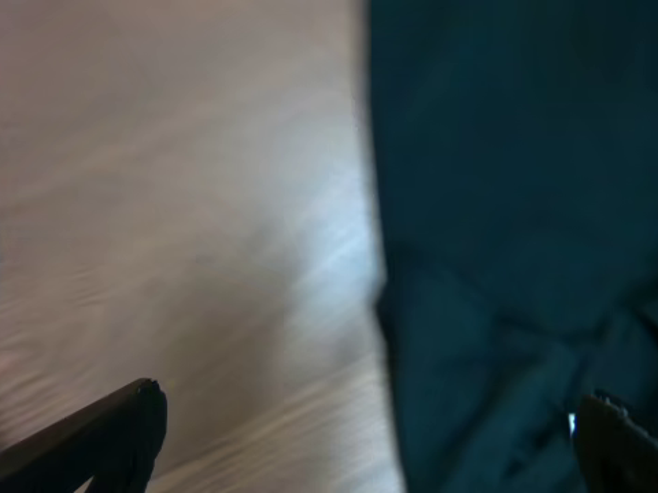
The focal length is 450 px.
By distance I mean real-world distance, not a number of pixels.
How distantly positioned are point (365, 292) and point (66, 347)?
0.210 metres

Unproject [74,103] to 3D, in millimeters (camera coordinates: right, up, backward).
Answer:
(-181, 103, -337)

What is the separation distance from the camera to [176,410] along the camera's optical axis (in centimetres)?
32.2

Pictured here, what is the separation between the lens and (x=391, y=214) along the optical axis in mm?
342

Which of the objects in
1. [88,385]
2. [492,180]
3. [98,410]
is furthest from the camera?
[492,180]

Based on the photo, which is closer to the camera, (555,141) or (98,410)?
(98,410)

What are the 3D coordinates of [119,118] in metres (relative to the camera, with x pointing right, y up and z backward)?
(-0.150, 0.093, -0.338)

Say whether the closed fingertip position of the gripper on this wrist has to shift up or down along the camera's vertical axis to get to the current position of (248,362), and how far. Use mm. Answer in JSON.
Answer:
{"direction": "down", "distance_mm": 49}

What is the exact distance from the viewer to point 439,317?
0.337 meters

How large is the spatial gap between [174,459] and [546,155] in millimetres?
365

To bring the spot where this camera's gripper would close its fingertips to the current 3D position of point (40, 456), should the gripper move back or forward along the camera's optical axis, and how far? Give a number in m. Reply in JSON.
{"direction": "back", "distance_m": 0.029}

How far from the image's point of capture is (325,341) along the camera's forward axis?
331mm

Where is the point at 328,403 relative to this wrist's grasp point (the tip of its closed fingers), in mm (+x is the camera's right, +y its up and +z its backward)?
(-8, -81, -233)

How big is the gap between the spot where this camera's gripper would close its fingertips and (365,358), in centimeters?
24.2

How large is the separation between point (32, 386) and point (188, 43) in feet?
0.875

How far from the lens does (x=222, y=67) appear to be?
34.5cm

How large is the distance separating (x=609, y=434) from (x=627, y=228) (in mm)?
342

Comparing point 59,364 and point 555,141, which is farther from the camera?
point 555,141

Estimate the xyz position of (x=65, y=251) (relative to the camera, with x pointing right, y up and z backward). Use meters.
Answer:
(-0.183, -0.003, -0.328)

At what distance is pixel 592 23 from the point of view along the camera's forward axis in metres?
0.365

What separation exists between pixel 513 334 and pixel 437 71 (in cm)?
22.0

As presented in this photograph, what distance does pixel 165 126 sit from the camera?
33.9 cm

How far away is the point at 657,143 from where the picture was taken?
1.176 ft

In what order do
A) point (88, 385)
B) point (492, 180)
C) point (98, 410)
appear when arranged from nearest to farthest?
point (98, 410) < point (88, 385) < point (492, 180)

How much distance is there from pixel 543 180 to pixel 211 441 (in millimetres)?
323

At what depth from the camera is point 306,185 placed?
0.340m

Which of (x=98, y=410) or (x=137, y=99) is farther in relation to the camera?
(x=137, y=99)
